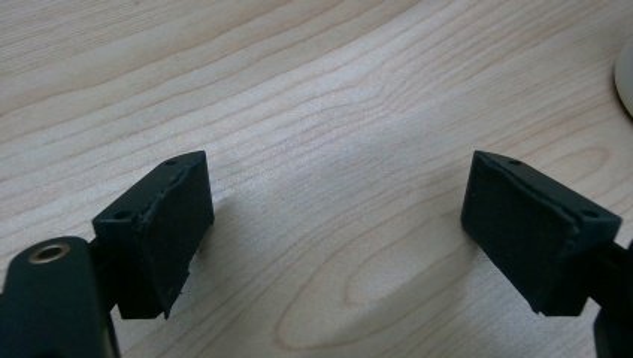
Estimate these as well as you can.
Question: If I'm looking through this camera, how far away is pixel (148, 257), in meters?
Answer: Pixel (148, 257) sits about 0.063 m away.

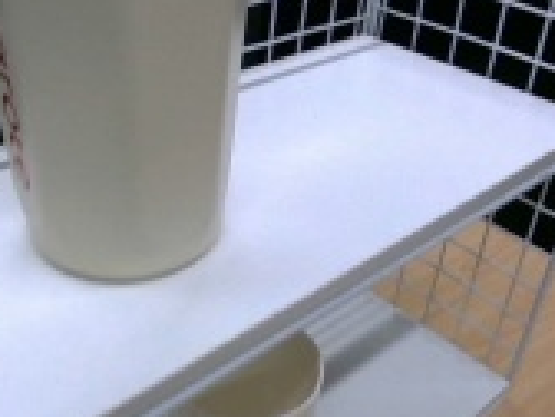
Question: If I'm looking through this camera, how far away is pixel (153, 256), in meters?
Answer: Pixel (153, 256) sits about 0.226 m away.

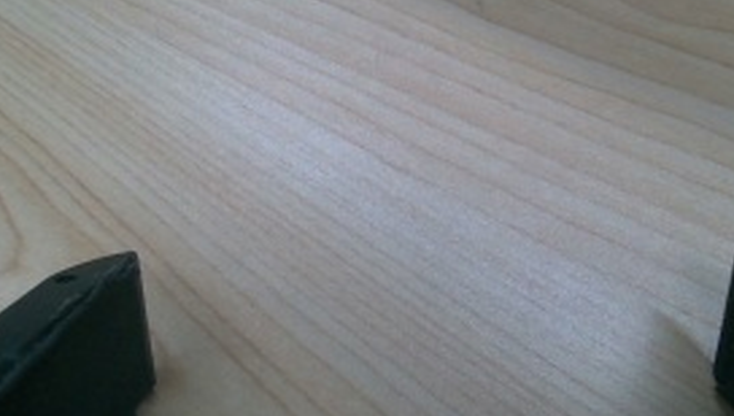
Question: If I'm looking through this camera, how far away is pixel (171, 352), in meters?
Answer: Pixel (171, 352) sits about 0.102 m away.

